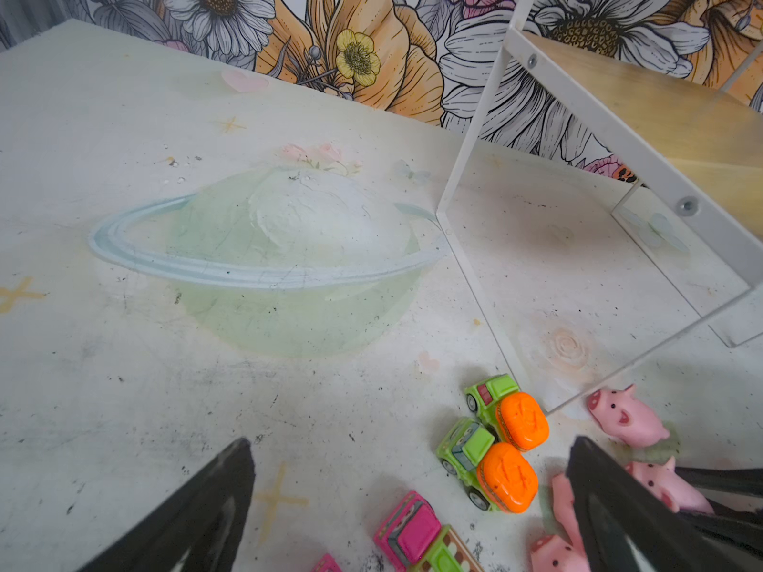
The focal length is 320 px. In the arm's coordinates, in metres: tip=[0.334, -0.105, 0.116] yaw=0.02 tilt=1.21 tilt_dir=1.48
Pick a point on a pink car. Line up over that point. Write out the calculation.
Pink car: pixel (407, 533)
Going straight down, the gripper lands at: (353, 516)
Offset right in the picture: about 0.022 m
Offset up in the picture: about -0.009 m
Picture right, in the arm's axes = (cos(yaw), sin(yaw)) = (cos(0.02), sin(0.02)) = (1.000, 0.020)
Picture up, in the arm's axes = (-sin(yaw), cos(yaw)) = (-0.020, 1.000)
Move = offset right * picture right + offset up * picture up = 0.022 * (1.000, 0.020) + (-0.009) * (-0.020, 1.000) = (0.022, -0.009) m
New position = tip + move = (0.334, -0.105) + (0.022, -0.009) = (0.356, -0.114) m
Distance to move = sqrt(0.022^2 + (-0.009)^2) = 0.024 m
Lined up before moving (within 0.02 m)? 0.024 >= 0.02, so no
